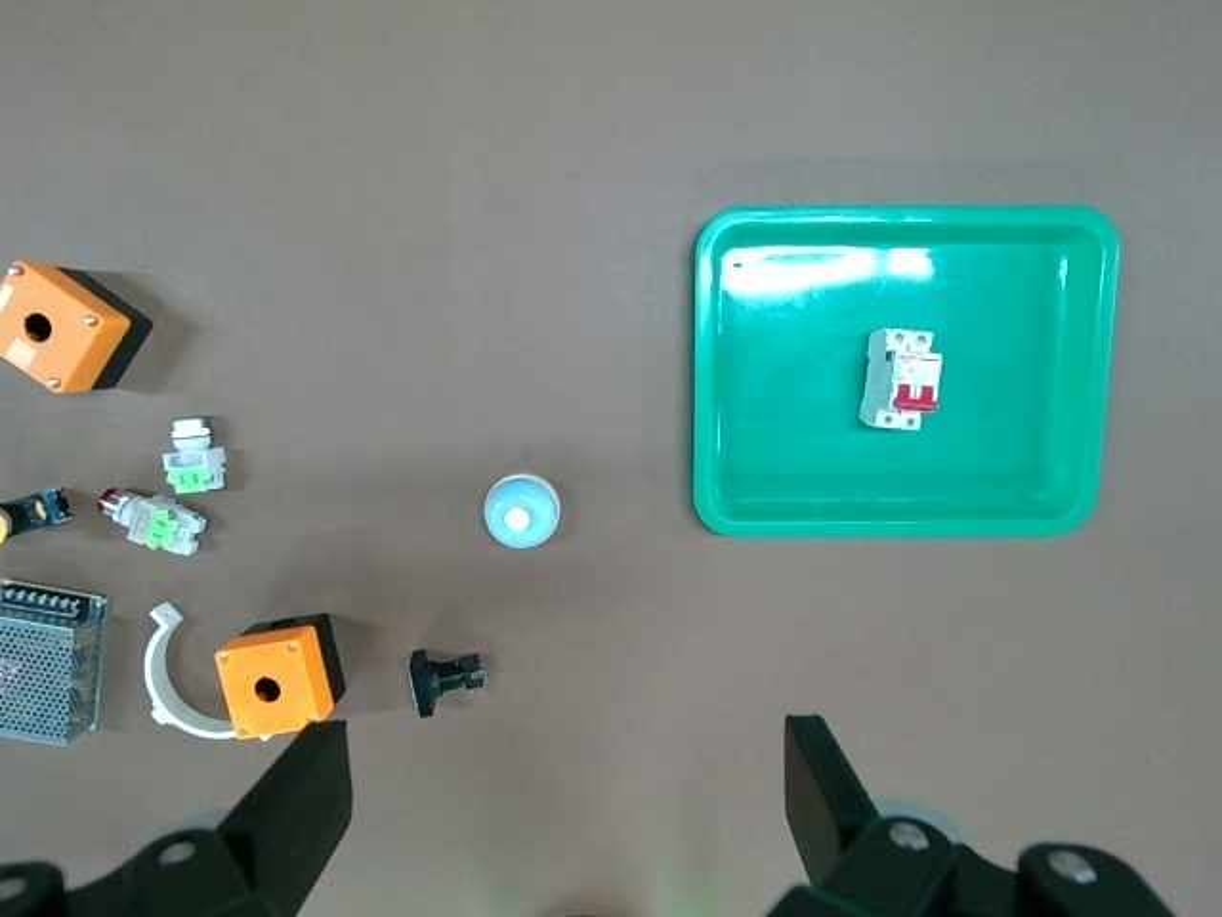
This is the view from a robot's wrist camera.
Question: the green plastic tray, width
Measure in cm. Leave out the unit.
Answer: 33.1

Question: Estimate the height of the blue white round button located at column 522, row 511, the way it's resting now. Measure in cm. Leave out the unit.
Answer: 4.0

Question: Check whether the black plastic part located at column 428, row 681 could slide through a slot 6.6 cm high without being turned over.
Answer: yes

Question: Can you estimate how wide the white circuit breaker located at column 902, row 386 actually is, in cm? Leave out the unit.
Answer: 5.7

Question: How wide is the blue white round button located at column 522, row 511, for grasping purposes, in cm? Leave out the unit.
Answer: 6.3

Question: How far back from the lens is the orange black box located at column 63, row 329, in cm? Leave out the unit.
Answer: 55.6

